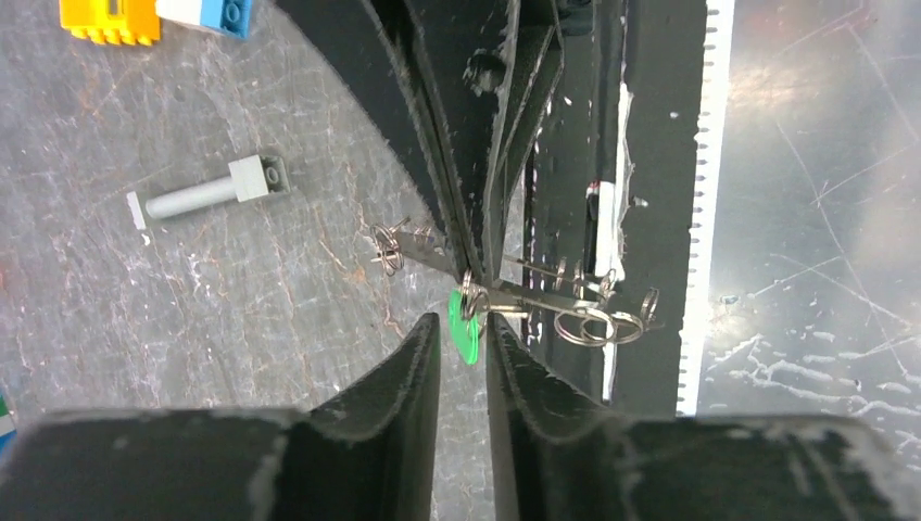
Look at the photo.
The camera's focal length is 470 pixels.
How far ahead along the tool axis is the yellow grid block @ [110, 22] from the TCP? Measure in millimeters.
Approx. 314 millimeters
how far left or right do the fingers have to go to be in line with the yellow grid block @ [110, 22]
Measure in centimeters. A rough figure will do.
29 centimeters to the left
